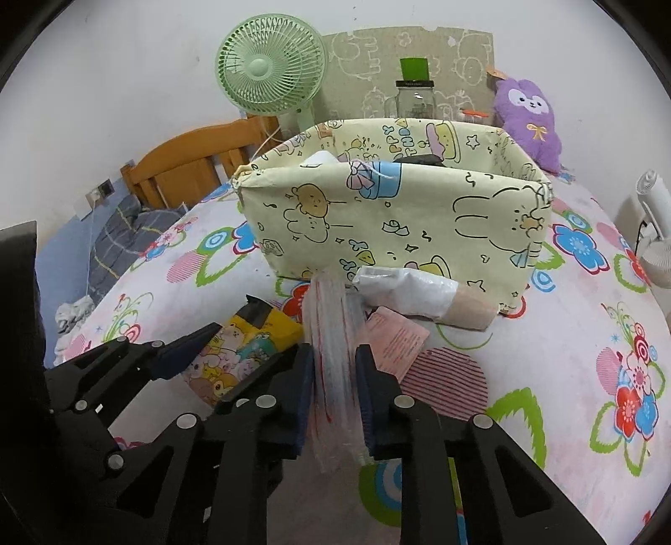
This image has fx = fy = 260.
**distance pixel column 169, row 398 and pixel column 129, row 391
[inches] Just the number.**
2.6

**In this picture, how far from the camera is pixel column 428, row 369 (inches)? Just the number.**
5.6

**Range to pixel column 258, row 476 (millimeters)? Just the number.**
50

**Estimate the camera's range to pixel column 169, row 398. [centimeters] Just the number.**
15.2

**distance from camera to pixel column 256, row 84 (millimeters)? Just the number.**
332

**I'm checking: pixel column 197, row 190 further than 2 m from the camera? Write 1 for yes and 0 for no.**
0

